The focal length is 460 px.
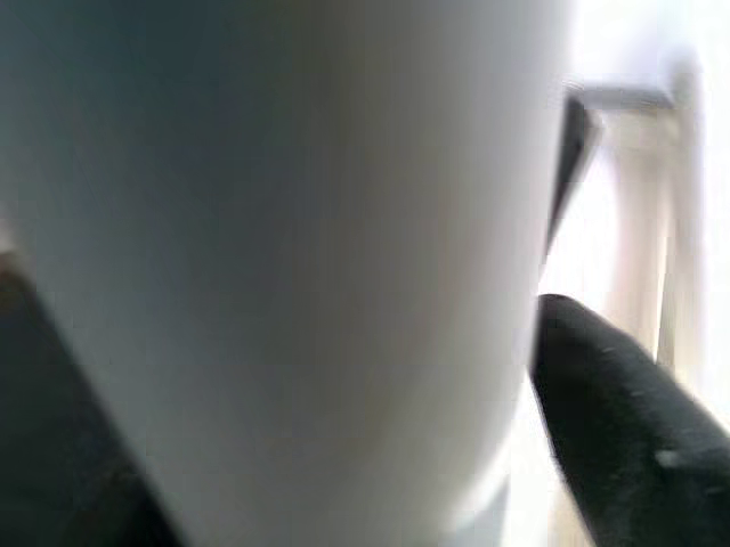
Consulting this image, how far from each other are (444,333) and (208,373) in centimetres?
3.1

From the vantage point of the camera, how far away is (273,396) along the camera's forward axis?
0.186 feet

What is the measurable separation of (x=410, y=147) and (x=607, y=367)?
4.3cm

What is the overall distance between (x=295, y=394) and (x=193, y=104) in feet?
0.117

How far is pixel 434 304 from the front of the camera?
6.1 cm

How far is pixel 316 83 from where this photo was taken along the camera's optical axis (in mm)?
50

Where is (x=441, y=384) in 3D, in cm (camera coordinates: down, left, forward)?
(1.6, -1.0, 6.3)

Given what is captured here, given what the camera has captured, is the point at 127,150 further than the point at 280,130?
Yes

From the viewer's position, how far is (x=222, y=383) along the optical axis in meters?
0.058

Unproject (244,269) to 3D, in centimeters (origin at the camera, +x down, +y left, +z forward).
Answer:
(0.0, 1.4, 5.4)

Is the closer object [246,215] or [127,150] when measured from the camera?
[246,215]

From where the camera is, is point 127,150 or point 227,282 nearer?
point 227,282

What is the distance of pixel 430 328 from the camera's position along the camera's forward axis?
61 millimetres

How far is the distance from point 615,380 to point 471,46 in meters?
0.052

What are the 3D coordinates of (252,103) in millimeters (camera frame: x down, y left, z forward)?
(-18, 12, 51)

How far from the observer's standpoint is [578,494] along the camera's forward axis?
6.4 cm

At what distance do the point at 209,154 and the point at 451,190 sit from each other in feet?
0.098

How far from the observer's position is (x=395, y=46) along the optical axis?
0.172 ft

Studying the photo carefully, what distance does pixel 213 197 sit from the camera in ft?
0.174

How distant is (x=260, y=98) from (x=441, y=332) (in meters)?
0.037

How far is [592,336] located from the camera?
2.80 inches
